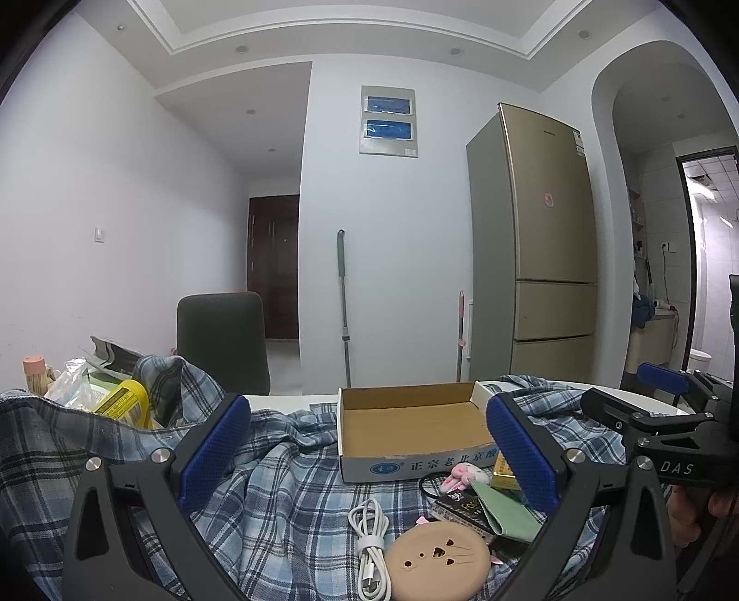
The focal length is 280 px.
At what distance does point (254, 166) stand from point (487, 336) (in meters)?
3.552

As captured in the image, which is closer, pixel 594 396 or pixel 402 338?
pixel 594 396

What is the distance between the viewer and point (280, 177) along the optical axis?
12.514 ft

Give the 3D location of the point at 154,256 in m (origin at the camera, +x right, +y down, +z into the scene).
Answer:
(-1.682, -0.433, 1.735)

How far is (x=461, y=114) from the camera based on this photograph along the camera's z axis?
1.400m

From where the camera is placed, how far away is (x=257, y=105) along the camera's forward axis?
1.810 m

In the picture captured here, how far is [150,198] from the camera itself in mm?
1559

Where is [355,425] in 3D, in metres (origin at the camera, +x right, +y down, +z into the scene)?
(-0.020, 0.171, 0.406)

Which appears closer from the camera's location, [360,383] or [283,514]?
[283,514]

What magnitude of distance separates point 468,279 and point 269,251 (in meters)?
3.265

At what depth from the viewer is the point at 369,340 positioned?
1524 mm

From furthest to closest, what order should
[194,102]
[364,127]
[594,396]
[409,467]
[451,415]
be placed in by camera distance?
[194,102]
[364,127]
[451,415]
[409,467]
[594,396]

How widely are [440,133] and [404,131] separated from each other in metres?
0.221

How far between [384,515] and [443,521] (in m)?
0.072

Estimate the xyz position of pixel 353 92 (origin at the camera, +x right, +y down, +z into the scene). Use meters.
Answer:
(-0.095, -1.330, 1.347)

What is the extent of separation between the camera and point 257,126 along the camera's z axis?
2194 millimetres

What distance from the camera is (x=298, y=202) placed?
3.914m

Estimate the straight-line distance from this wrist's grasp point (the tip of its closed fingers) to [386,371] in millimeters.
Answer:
1451

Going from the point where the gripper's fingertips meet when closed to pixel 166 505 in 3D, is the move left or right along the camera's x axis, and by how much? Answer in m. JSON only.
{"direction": "left", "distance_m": 0.048}

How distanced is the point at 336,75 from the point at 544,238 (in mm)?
1540

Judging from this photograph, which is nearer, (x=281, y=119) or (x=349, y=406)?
(x=349, y=406)

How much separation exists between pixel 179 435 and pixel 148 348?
2.076m

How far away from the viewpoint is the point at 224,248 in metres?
3.134

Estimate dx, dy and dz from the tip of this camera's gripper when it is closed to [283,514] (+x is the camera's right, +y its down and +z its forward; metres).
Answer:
(-0.078, 0.149, 0.071)

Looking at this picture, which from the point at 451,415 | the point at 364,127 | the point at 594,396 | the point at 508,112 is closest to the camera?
the point at 594,396

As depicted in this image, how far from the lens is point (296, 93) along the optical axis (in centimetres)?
172.2

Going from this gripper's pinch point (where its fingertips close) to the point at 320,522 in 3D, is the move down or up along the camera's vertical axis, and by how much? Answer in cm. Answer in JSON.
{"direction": "down", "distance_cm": 16.6}
